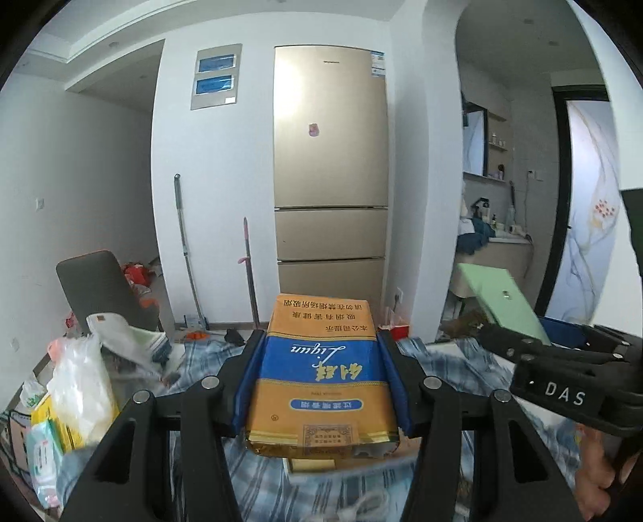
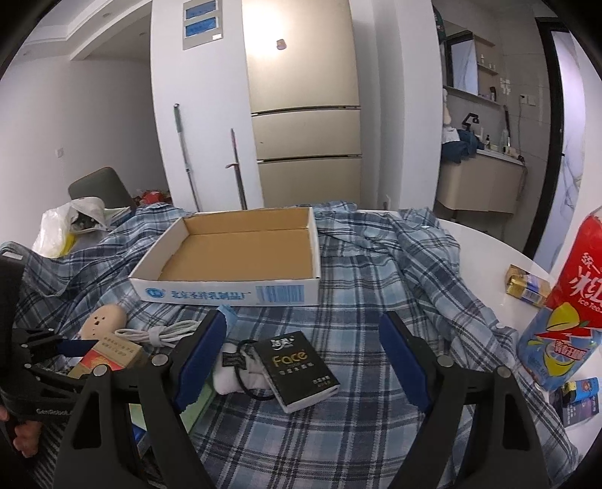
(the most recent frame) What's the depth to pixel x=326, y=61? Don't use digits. Seventy-nine centimetres.
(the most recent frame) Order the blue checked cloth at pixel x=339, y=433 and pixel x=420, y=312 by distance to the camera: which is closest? The blue checked cloth at pixel x=339, y=433.
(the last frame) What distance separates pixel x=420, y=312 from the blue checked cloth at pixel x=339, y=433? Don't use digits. Fifteen centimetres.
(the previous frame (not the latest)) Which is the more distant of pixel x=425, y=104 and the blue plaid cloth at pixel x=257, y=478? Pixel x=425, y=104.
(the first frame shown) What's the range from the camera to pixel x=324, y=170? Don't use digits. One hundred two centimetres.
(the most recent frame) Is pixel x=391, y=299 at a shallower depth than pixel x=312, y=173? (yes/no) Yes.
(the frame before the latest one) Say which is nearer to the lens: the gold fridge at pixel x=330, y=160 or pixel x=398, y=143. The gold fridge at pixel x=330, y=160.
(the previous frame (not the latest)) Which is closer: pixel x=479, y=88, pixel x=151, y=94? Pixel x=479, y=88.
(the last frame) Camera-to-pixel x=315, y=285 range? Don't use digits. Twenty-three centimetres.
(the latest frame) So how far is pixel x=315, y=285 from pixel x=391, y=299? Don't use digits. Nine centimetres.
